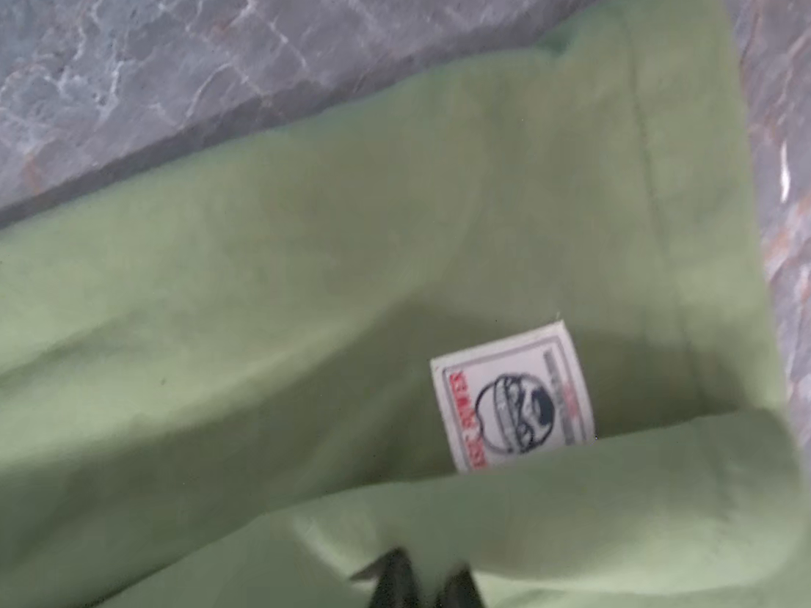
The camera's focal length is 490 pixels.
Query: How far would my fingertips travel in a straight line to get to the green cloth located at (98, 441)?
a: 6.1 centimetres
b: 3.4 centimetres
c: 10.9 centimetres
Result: c
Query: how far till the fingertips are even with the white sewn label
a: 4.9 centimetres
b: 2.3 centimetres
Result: a
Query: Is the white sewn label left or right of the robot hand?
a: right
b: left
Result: a
